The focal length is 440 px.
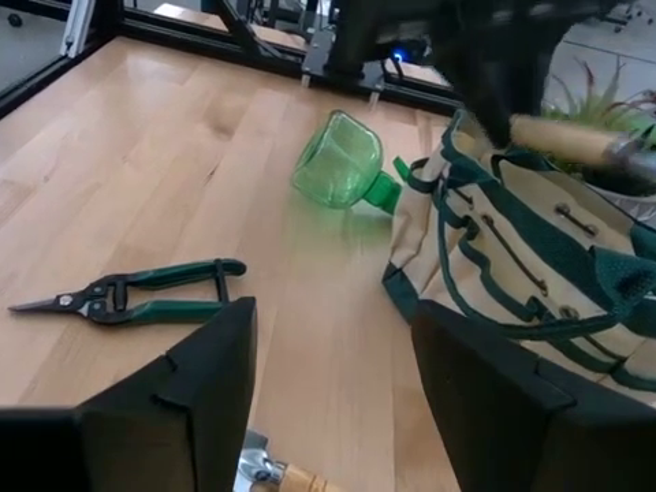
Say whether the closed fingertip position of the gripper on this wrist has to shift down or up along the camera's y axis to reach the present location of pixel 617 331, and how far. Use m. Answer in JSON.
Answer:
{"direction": "down", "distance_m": 0.021}

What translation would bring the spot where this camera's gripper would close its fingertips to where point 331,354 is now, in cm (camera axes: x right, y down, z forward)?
(-0.1, 6.2, 22.1)

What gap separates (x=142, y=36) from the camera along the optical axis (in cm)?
64.5

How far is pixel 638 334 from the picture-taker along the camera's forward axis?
21.1 cm

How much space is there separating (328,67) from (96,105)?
33.5cm

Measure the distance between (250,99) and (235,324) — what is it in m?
0.550

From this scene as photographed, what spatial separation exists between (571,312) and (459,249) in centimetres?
7.9

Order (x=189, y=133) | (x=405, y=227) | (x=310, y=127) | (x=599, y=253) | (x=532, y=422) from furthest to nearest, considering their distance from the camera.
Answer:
(x=310, y=127) → (x=189, y=133) → (x=405, y=227) → (x=599, y=253) → (x=532, y=422)

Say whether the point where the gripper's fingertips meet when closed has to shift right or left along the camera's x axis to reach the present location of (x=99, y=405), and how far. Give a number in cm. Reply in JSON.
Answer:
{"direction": "left", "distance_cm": 3.3}

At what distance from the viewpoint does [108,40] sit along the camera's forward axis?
622 mm

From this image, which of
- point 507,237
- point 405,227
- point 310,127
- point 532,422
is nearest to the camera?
point 532,422

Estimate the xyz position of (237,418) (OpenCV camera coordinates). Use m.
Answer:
(-0.018, 0.033, 0.085)

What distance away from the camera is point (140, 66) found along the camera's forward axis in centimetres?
58.8

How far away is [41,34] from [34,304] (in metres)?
2.678

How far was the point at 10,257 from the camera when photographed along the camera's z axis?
32.0 cm

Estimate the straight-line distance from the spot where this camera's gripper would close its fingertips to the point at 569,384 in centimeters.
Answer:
5.3

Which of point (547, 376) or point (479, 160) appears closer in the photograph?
point (547, 376)

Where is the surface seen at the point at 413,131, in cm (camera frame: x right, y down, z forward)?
(11.8, -15.9, 62.8)

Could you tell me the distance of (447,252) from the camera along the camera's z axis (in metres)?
0.300

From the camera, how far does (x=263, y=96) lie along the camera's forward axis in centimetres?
60.2

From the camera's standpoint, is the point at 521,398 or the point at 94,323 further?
the point at 94,323

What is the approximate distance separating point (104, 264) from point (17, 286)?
0.061m

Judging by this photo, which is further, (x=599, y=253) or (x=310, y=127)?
(x=310, y=127)

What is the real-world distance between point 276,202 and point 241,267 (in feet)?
0.359

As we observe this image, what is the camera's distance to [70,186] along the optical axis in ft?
1.280

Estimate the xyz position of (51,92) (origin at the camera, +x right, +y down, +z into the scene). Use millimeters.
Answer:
(-322, -179, 493)

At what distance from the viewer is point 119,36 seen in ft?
2.101
